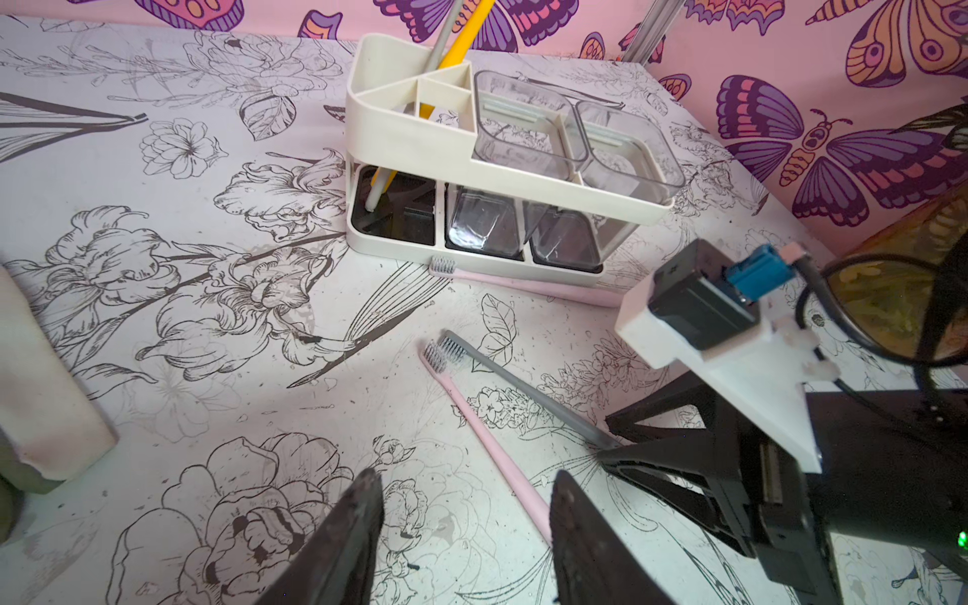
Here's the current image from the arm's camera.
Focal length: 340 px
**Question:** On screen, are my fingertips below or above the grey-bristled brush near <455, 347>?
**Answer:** Below

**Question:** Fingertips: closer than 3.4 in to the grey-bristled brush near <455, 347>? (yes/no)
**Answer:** No

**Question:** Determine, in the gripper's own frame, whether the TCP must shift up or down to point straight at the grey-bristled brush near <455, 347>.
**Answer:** Down

